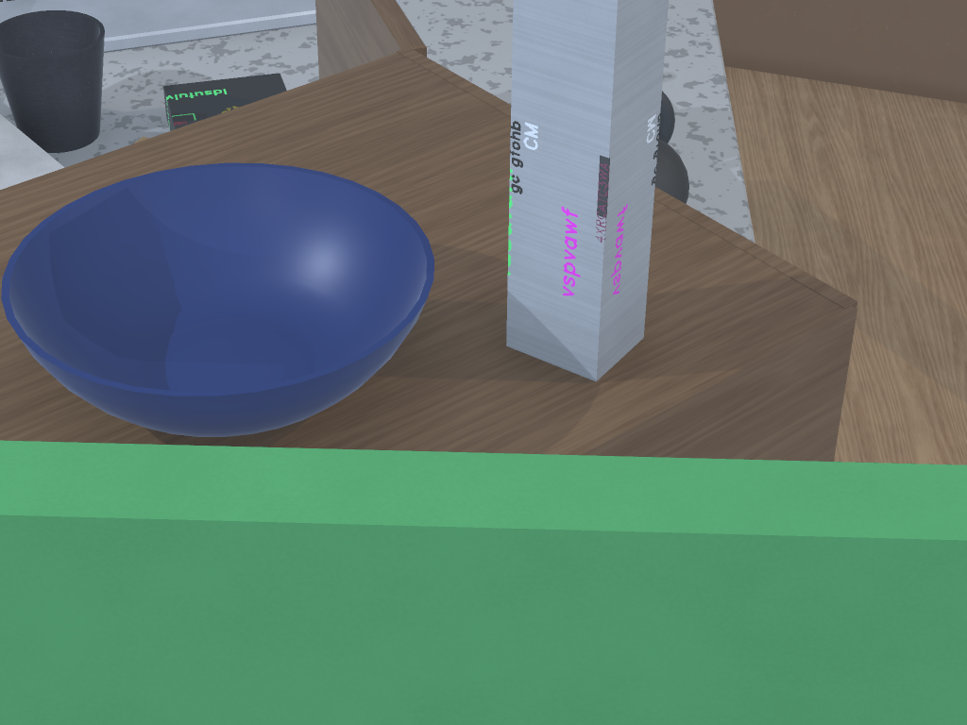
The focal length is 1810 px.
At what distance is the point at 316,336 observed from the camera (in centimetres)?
74.8

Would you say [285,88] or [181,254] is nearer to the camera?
[181,254]

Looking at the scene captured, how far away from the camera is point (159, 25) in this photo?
1.384 metres

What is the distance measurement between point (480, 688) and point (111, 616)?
0.066m

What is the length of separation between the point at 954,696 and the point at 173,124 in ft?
3.224

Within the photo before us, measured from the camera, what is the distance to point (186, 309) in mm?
762

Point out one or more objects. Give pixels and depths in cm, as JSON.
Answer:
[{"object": "bowl", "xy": [219, 295], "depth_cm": 76.8}]

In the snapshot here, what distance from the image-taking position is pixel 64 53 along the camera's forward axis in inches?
49.84

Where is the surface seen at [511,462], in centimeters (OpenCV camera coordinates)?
(0.5, 1.7, 31.5)

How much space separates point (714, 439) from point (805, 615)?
0.443 metres

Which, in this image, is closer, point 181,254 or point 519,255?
point 519,255

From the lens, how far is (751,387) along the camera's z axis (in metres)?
0.751

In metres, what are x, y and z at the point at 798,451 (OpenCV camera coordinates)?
(0.139, 0.040, 0.801)

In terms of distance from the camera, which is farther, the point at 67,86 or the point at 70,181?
the point at 67,86

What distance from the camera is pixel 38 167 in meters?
1.168

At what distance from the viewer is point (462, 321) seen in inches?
30.18

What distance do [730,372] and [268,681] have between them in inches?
17.36

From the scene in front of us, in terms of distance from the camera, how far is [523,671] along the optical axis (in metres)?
0.320
